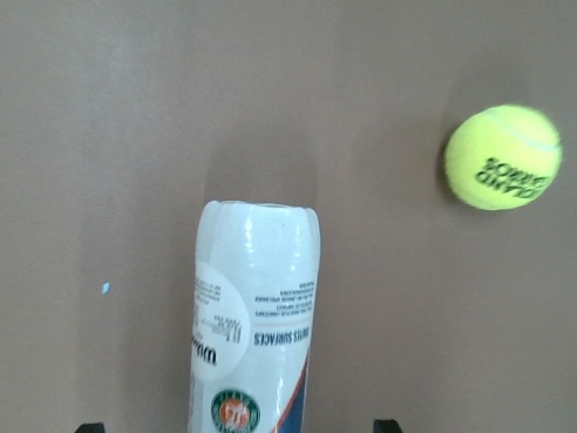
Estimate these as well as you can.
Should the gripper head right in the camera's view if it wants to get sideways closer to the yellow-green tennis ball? yes
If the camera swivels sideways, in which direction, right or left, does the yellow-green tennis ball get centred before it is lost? right
